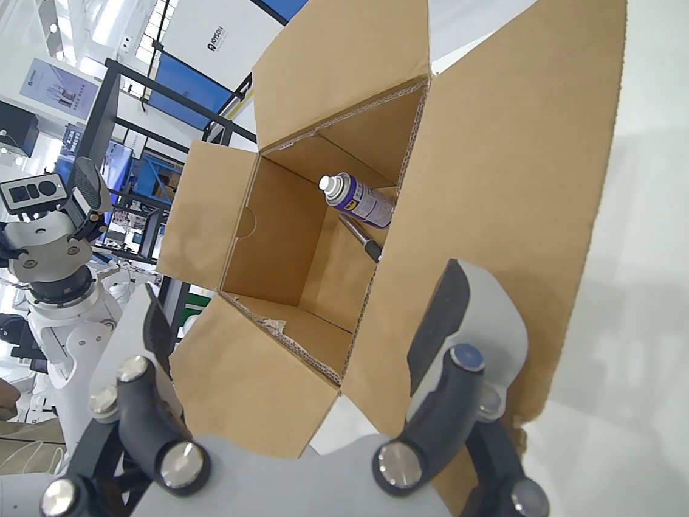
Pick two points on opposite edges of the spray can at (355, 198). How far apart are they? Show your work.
Physical size: about 4.2 cm
Endpoints: (348, 214), (364, 183)
Size in the image = sqrt((364 - 348)^2 + (214 - 183)^2) = 35 px
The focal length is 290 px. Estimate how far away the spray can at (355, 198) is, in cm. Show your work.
Distance from the camera = focal length * physical size / size in the image = 290 * 4.2 / 35 = 34.8 cm
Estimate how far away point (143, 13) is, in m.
4.026
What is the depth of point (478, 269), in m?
0.093
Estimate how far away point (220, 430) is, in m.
0.261
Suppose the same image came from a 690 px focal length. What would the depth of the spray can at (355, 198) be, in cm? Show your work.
Distance from the camera = focal length * physical size / size in the image = 690 * 4.2 / 35 = 82.8 cm
